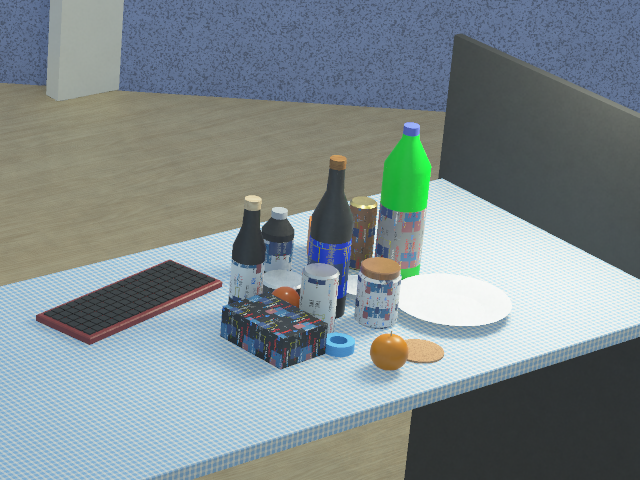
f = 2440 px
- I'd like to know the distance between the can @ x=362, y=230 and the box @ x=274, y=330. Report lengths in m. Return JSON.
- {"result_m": 0.44}
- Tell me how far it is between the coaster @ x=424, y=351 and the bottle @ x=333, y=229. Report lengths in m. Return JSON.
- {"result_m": 0.27}
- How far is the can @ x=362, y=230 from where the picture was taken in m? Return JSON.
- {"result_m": 4.60}
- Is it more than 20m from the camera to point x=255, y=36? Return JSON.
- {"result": false}
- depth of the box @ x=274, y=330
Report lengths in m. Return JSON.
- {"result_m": 4.23}
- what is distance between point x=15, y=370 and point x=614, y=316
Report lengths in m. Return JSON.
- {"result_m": 1.14}
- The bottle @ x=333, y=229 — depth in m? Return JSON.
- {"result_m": 4.35}
